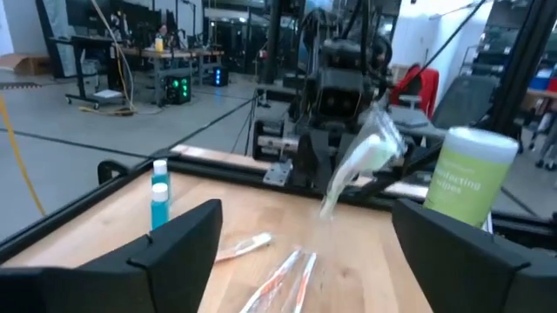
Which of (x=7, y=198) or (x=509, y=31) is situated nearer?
(x=7, y=198)

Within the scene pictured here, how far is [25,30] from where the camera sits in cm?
499.2

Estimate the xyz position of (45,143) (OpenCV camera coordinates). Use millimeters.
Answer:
(-2449, -169, 2904)

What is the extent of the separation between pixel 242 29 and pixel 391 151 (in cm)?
649.6

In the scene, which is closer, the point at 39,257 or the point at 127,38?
the point at 39,257

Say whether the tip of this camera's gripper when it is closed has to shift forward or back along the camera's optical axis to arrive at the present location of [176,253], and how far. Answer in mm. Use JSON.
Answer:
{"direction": "back", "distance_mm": 39}

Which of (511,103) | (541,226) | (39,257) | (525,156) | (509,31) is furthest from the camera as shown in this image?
(509,31)

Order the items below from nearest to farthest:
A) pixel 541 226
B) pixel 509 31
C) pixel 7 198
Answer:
pixel 541 226 < pixel 7 198 < pixel 509 31

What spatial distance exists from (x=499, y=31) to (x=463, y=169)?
6.139 m

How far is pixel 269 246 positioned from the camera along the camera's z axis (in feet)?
1.565

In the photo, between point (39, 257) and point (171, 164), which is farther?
point (171, 164)

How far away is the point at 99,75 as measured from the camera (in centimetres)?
479.6

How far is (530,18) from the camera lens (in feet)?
1.566

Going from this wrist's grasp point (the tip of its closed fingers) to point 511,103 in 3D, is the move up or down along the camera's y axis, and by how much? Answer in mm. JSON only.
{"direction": "up", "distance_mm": 121}

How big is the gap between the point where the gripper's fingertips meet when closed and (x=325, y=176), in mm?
179

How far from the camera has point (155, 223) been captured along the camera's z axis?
1.486 feet

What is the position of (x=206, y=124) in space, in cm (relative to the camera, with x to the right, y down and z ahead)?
(-108.9, -50.7, 414.3)

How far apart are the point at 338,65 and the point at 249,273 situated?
315mm

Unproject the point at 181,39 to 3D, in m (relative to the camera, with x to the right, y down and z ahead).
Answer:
(-1.963, -2.367, 5.538)

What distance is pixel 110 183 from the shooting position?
0.576m

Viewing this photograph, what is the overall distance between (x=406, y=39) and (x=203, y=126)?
4093 millimetres

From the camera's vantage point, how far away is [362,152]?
155 millimetres

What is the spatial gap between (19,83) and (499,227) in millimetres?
6774

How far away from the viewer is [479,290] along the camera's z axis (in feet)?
0.216

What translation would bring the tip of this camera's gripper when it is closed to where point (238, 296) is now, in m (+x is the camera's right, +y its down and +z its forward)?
(-0.066, 0.165, 0.266)

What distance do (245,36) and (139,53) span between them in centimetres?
231.9

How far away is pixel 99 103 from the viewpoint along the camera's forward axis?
169.18 inches
